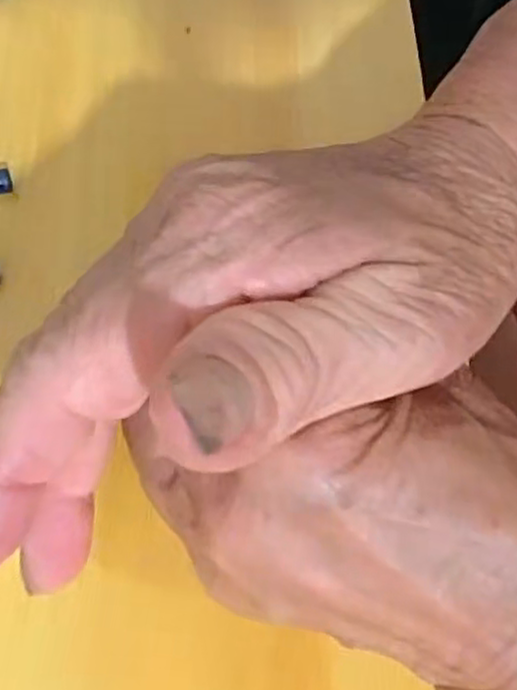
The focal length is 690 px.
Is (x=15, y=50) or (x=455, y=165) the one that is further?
(x=15, y=50)

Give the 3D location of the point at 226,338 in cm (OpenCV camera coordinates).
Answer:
(-0.5, -0.2, 11.3)

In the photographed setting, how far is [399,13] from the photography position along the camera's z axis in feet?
0.804

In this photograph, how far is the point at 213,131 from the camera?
23.4 centimetres

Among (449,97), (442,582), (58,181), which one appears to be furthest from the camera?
(58,181)

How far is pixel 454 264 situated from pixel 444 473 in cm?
4.0

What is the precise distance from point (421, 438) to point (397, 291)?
3.2 cm

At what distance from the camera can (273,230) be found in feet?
0.405

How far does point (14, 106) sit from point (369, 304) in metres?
0.167

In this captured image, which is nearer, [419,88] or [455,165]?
[455,165]

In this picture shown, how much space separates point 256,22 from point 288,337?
0.180 metres

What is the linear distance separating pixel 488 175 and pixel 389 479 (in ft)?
0.231

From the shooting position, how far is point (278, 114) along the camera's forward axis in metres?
0.237

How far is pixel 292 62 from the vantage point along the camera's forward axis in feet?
0.797

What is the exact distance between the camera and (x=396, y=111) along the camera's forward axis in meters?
0.235

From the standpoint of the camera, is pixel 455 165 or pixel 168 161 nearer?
pixel 455 165

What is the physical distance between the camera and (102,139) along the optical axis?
229 mm

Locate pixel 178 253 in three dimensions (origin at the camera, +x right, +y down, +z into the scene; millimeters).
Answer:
(-15, -17, 124)

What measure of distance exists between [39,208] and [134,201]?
31 millimetres

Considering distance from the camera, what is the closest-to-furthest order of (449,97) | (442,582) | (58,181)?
(442,582)
(449,97)
(58,181)

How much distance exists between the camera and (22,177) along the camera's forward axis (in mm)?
223

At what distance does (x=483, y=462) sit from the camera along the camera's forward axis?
14.5 centimetres

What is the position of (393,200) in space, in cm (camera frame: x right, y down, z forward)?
(2.6, -2.8, 13.1)
